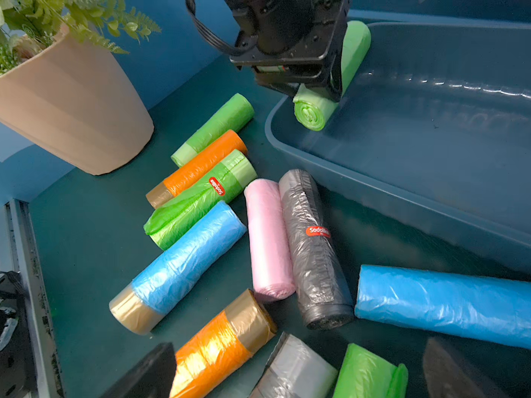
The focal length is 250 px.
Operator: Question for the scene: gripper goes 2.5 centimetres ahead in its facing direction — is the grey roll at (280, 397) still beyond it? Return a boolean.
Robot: True
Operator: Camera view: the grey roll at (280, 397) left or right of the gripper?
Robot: Left.
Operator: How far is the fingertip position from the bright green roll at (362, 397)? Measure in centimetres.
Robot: 10.9 centimetres.
